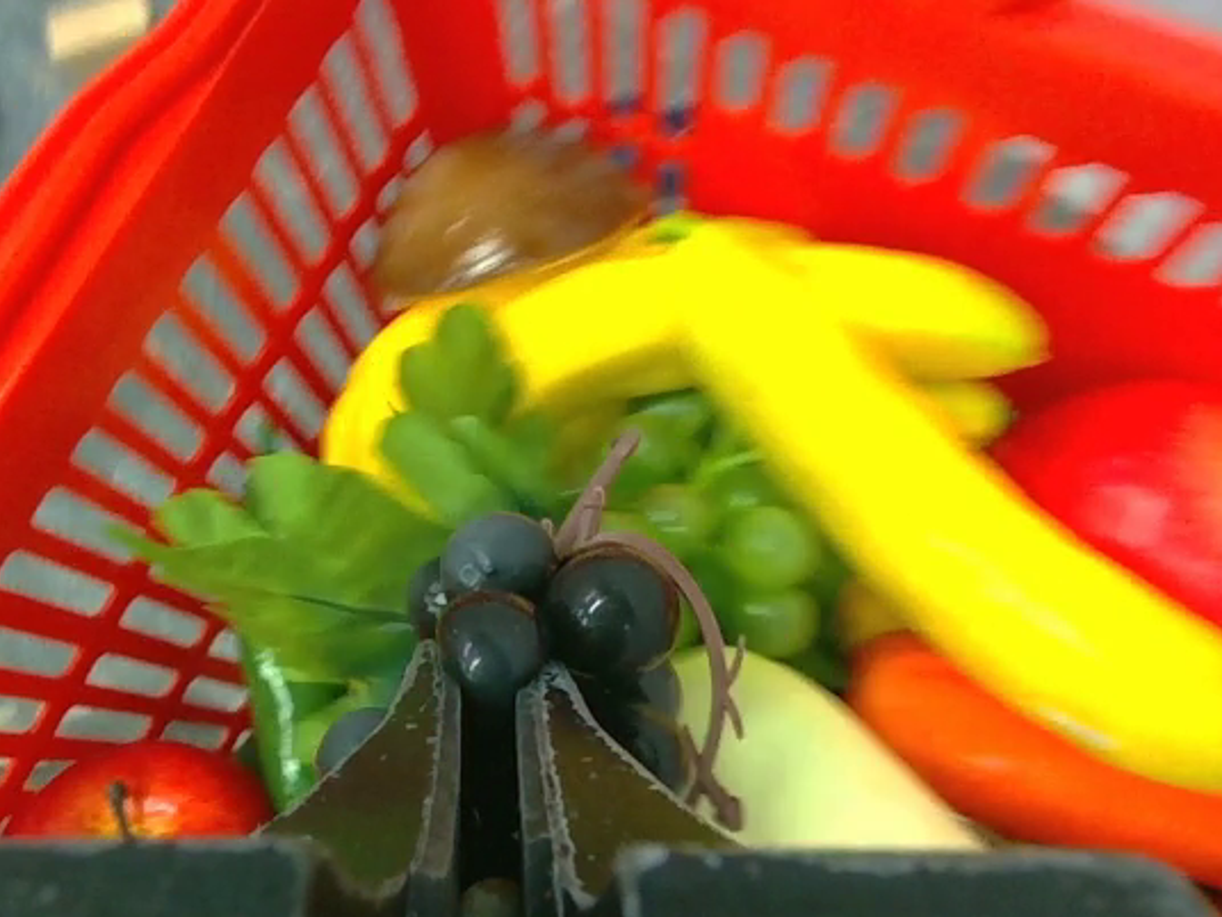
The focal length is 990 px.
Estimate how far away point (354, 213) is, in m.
0.27
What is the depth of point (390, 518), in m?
0.18
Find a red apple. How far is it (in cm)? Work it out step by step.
Location: (144, 792)
Opposite edges: (29, 795), (261, 786)
Size in the image = √((261 − 29)² + (795 − 786)²) = 232 px
Actual size ≈ 5.6 cm
Depth = focal length × actual size ÷ size in the image = 990 × 5.6 ÷ 232 = 23.9 cm
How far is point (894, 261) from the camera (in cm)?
22.4
